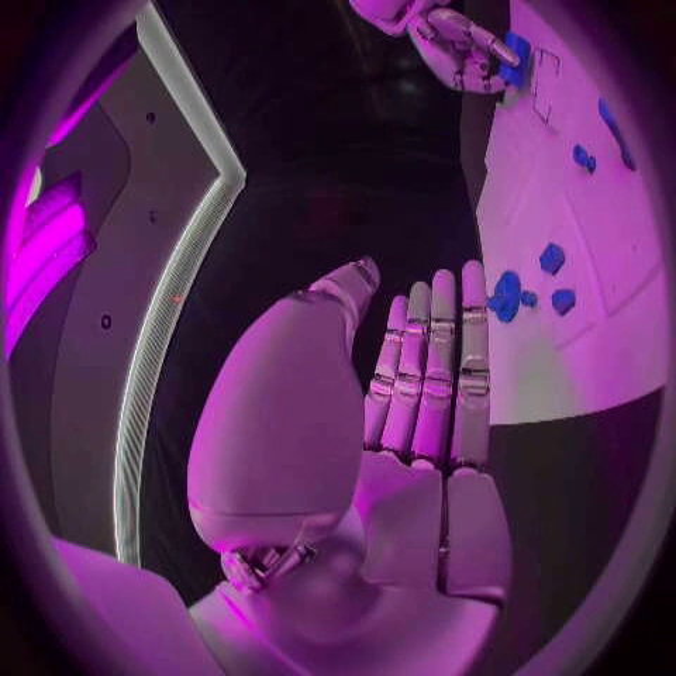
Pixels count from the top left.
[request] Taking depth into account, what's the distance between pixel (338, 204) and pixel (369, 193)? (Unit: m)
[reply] 0.173m
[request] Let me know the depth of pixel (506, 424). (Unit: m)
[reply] 0.185m
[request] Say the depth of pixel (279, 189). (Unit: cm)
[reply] 119.4cm
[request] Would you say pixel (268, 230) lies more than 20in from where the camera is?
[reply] yes
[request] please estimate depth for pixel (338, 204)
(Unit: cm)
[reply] 93.6cm
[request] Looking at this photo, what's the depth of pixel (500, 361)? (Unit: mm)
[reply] 223mm
